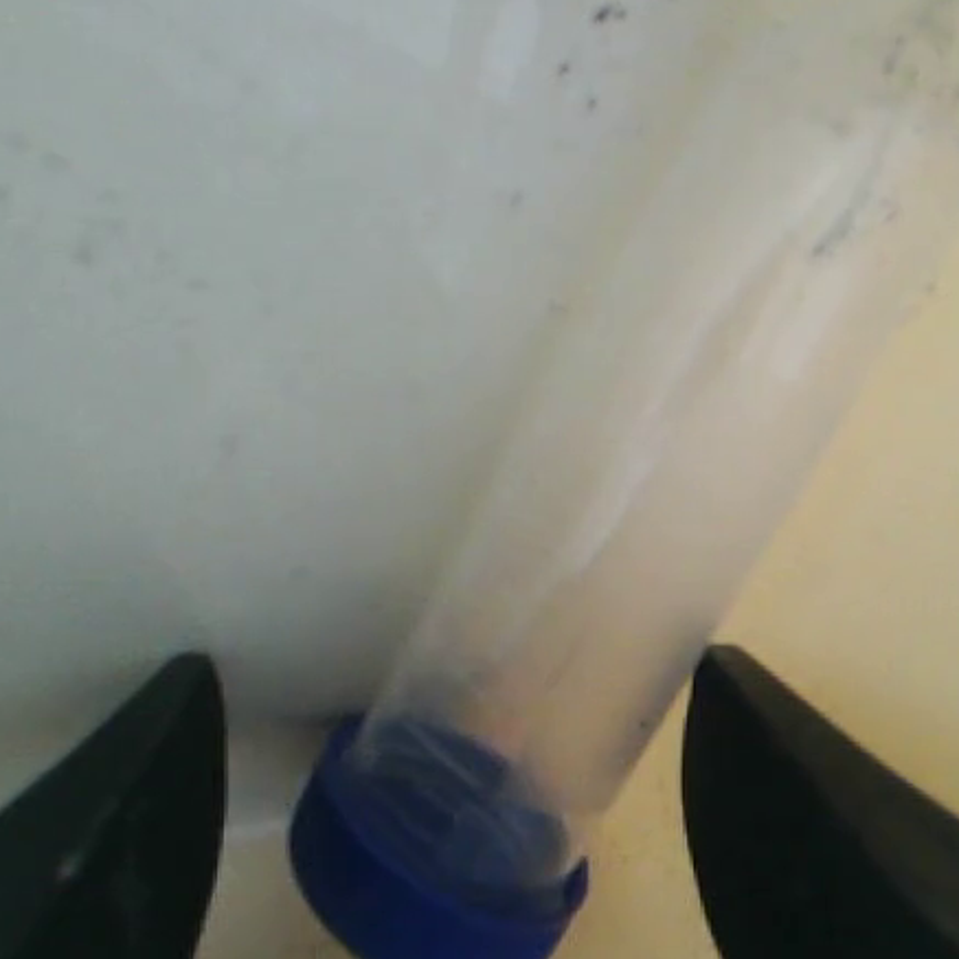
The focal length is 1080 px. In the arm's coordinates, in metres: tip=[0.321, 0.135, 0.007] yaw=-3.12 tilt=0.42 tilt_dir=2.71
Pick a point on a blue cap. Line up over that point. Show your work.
Blue cap: pixel (424, 896)
Going straight down, the gripper lands at: (448, 730)
Offset right in the picture ≈ -0.009 m
Offset up in the picture ≈ -0.004 m
Picture right, in the arm's axes = (cos(yaw), sin(yaw)) = (cos(-3.12), sin(-3.12)) = (-1.000, -0.022)
Picture up, in the arm's axes = (-sin(yaw), cos(yaw)) = (0.022, -1.000)
Move = offset right × picture right + offset up × picture up = -0.009 × (-1.000, -0.022) + (-0.004) × (0.022, -1.000) = (0.009, 0.004) m
New position = tip + move = (0.321, 0.135) + (0.009, 0.004) = (0.330, 0.139) m
Length of the move = √(0.009² + 0.004²) = 0.010 m
Lined up to begin with (within 0.02 m)? 0.010 < 0.02, so yes
